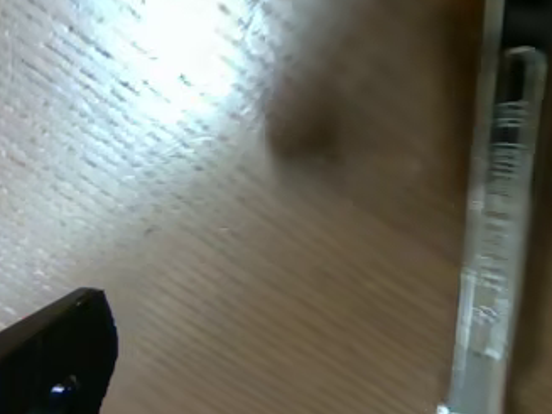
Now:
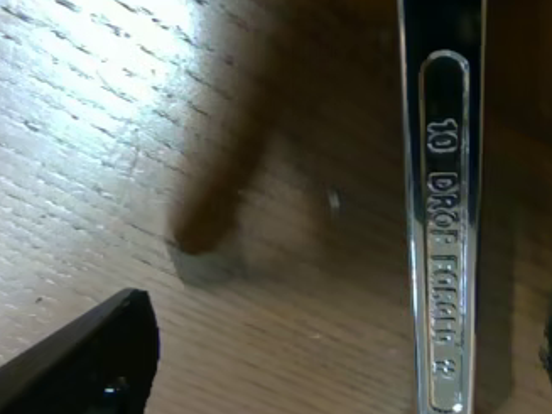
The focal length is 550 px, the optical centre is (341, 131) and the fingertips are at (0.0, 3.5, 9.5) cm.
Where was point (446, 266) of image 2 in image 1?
[499, 222]
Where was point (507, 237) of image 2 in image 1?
[550, 210]
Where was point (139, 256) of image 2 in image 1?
[240, 164]
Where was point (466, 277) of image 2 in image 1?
[516, 236]
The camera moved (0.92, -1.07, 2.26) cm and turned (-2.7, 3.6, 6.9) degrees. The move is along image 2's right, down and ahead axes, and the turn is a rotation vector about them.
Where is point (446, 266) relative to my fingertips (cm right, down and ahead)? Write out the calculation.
Match in image 1: (499, 222)
Lens distortion: small
With the camera's turn undone = (499, 222) rotated by (2.7, -3.6, -6.9) degrees = (469, 177)
Shift in y = 177 - 266 = -89 px
Pixels from centre = 177 - 131 = 46 px
Depth = (focal length * move down - pixels from centre * move ahead) / shift = (550 * (-1.07) - 46 * 2.26) / (-89) = (-588.5 - 103.96) / (-89) = -692.46 / (-89) = 7.8 cm
Right of the camera = (x - centre x) * depth / focal length = (446 - 341) * 7.8 / 550 = 1.5 cm
Down from the camera = (y - centre y) * depth / focal length = (266 - 131) * 7.8 / 550 = 1.9 cm
From the fingertips = (right, down, depth) - fingertips = (1.5, 1.9, 7.8) - (0.0, 3.5, 9.5) = (1.5, -1.6, -1.7) cm
Between the fingers? no
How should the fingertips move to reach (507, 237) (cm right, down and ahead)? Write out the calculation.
Match in image 1: (550, 210)
Lens distortion: small
With the camera's turn undone = (550, 210) rotated by (2.7, -3.6, -6.9) degrees = (517, 159)
Shift in y = 159 - 237 = -78 px
Pixels from centre = 159 - 131 = 28 px
Depth = (focal length * move down - pixels from centre * move ahead) / shift = (550 * (-1.07) - 28 * 2.26) / (-78) = (-588.5 - 63.28) / (-78) = -651.78 / (-78) = 8.4 cm
Right of the camera = (x - centre x) * depth / focal length = (507 - 341) * 8.4 / 550 = 2.5 cm
Down from the camera = (y - centre y) * depth / focal length = (237 - 131) * 8.4 / 550 = 1.6 cm
From the fingertips = (right, down, depth) - fingertips = (2.5, 1.6, 8.4) - (0.0, 3.5, 9.5) = (2.5, -1.9, -1.1) cm
Between the fingers? no
